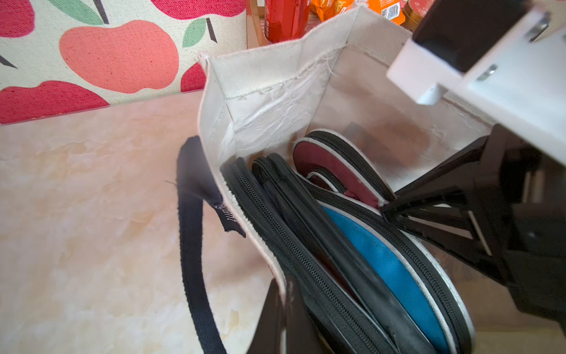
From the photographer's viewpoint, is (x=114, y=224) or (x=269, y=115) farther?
(x=114, y=224)

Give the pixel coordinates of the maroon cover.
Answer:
(331, 165)

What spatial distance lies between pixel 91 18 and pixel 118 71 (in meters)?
0.09

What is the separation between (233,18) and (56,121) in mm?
394

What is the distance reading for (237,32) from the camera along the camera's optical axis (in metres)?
0.42

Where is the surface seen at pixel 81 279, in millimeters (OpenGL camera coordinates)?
(-279, -140, -279)

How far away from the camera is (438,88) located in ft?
0.25

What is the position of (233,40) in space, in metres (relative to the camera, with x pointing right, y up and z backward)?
(-0.099, 0.272, -0.431)

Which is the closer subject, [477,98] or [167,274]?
[477,98]

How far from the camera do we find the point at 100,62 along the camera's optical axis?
37.1 cm

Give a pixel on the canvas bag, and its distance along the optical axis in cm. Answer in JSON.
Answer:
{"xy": [263, 73], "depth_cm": 13.4}

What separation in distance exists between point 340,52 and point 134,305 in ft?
1.24

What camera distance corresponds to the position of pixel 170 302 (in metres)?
0.28

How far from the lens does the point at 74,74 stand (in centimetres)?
37.0

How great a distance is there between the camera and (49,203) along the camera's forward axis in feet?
1.05

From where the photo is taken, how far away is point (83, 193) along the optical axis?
1.086 ft

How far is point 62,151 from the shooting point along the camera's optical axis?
35.9 cm

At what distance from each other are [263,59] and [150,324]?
33.5 cm

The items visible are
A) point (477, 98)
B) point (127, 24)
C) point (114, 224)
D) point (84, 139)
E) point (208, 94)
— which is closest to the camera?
point (477, 98)
